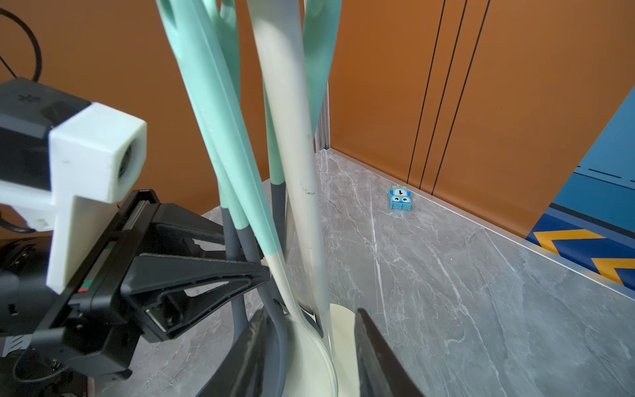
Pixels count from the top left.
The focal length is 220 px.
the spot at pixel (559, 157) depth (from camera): 0.386 m.
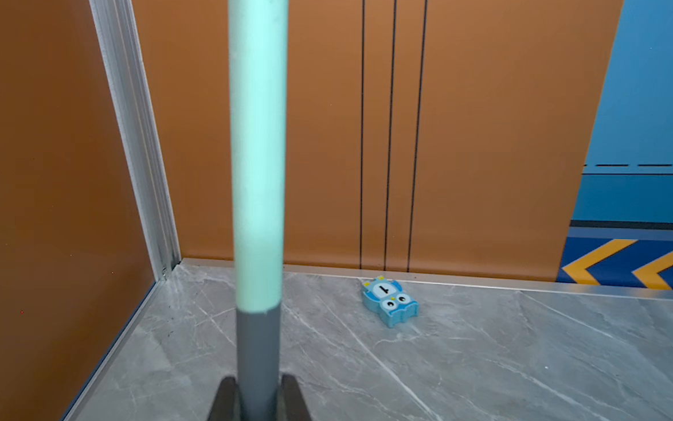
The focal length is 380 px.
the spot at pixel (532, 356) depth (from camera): 0.501 m.
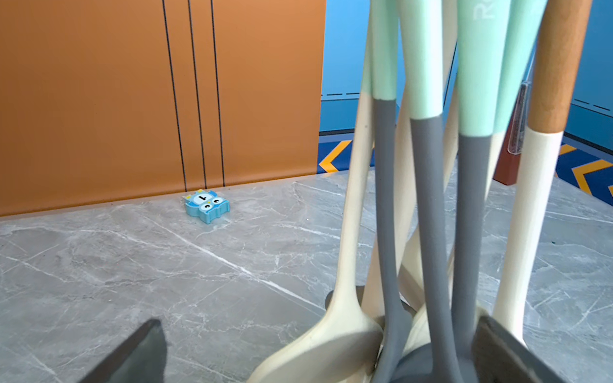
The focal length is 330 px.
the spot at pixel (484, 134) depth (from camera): 0.117 m.
